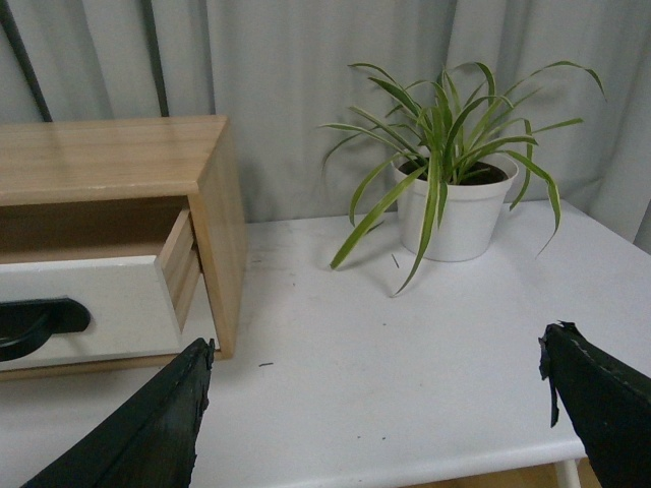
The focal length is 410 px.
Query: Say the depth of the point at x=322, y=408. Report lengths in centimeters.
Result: 39.3 centimeters.
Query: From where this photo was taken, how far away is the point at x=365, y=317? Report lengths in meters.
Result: 0.508 meters.
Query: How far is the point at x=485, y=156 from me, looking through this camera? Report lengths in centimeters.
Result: 61.0 centimeters.
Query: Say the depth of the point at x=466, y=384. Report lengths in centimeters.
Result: 41.4 centimeters.
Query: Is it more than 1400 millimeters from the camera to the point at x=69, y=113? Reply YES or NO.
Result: NO.
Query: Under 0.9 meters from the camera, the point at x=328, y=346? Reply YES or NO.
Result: YES.
